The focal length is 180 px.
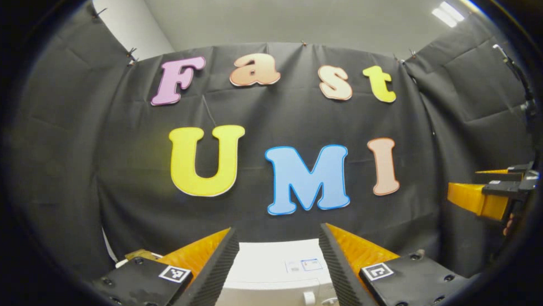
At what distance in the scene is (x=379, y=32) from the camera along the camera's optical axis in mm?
1371

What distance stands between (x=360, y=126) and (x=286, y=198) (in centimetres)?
52.2

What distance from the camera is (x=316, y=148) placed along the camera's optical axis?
2.447 feet

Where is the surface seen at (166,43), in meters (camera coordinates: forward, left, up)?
(1.557, 1.375, 1.586)

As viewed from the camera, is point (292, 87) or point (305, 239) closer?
point (305, 239)

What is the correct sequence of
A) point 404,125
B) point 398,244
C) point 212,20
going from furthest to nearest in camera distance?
point 212,20, point 404,125, point 398,244

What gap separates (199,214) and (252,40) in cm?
221.9

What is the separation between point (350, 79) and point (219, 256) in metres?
1.05

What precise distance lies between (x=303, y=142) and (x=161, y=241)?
0.80 meters

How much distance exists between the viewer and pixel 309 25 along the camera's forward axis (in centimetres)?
152.6

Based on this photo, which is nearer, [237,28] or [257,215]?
[257,215]

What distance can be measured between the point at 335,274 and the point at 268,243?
514 millimetres

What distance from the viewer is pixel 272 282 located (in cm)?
30.0

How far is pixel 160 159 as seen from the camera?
65.7cm

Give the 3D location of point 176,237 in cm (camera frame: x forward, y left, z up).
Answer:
(57.7, 39.2, -39.4)

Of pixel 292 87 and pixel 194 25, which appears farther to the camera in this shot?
pixel 194 25

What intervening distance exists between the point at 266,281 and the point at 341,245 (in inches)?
12.82

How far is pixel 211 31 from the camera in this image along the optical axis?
160.2 cm

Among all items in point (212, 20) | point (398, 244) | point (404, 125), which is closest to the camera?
point (398, 244)

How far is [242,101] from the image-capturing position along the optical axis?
773 millimetres

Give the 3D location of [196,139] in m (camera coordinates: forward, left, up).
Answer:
(0.704, 0.321, 0.063)

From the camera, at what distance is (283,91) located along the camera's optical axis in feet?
2.62

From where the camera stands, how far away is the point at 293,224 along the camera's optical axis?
0.66 meters
